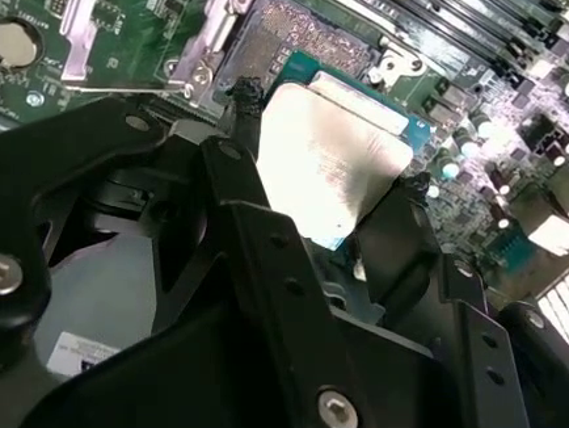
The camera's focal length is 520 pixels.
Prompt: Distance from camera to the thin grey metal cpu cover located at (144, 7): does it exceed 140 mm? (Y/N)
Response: Y

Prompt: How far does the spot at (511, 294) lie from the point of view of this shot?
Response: 280 mm

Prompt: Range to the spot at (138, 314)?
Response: 210 mm

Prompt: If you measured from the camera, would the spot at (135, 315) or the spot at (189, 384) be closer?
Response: the spot at (189, 384)

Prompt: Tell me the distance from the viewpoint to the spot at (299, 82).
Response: 134 mm

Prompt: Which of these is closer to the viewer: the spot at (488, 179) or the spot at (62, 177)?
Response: the spot at (62, 177)

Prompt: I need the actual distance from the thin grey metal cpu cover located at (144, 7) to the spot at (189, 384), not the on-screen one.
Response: 193 mm

